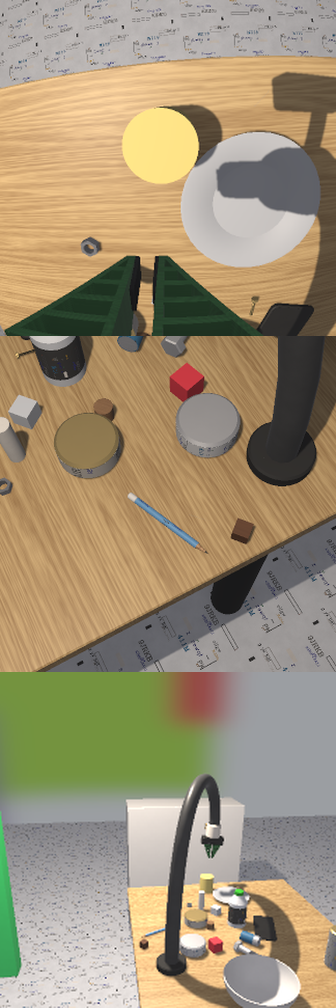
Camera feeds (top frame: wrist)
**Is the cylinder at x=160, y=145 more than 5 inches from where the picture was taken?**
yes

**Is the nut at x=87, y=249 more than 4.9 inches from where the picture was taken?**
yes

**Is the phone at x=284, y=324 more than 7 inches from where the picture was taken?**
yes

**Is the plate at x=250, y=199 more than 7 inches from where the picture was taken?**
yes

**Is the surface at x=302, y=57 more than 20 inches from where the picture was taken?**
no

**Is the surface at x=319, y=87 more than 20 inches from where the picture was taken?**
no

